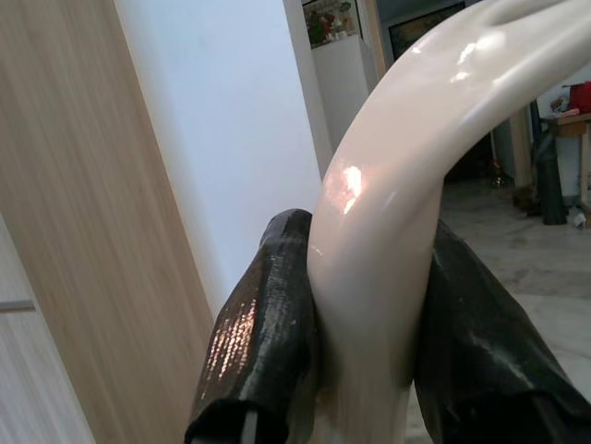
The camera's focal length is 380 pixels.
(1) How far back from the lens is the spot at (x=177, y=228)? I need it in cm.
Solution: 103.3
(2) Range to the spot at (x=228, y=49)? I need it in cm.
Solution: 86.4
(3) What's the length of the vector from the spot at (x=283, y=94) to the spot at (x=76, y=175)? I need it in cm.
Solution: 48.6
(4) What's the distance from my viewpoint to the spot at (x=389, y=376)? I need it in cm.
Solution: 6.7
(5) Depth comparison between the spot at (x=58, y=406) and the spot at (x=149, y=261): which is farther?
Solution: spot at (x=149, y=261)
